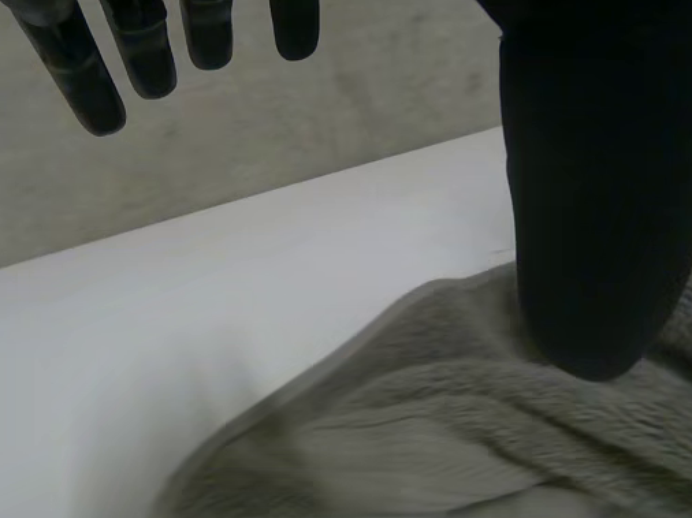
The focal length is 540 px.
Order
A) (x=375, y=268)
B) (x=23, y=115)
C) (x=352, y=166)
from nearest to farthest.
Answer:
(x=375, y=268) < (x=23, y=115) < (x=352, y=166)

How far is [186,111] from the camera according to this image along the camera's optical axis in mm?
623

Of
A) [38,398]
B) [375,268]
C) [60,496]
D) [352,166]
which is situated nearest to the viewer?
[60,496]

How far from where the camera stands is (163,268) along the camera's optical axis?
501 mm

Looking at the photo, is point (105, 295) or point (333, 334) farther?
point (105, 295)

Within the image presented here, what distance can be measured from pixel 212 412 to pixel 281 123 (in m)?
0.460

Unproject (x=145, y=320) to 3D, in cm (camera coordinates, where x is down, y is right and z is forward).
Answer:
(4.7, -15.5, 40.6)

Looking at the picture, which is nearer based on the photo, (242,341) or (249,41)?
(242,341)

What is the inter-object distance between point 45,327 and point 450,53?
59.7cm

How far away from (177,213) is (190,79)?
0.162m

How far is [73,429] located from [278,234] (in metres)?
0.276

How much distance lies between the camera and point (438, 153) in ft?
2.338

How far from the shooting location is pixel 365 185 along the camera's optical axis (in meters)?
0.636

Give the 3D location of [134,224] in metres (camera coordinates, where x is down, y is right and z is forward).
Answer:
(-0.042, -0.258, 0.641)

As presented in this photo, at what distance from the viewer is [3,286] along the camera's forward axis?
53.6 cm

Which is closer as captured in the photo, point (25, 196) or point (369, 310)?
point (369, 310)

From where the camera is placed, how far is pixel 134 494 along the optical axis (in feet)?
0.799

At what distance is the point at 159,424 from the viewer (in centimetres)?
28.8

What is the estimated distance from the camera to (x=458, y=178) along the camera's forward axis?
0.593 metres

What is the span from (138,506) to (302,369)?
11.2 cm

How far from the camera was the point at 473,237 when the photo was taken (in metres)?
0.443

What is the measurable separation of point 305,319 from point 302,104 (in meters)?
0.391

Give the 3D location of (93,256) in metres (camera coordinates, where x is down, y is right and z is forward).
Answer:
(-0.003, -0.279, 0.576)
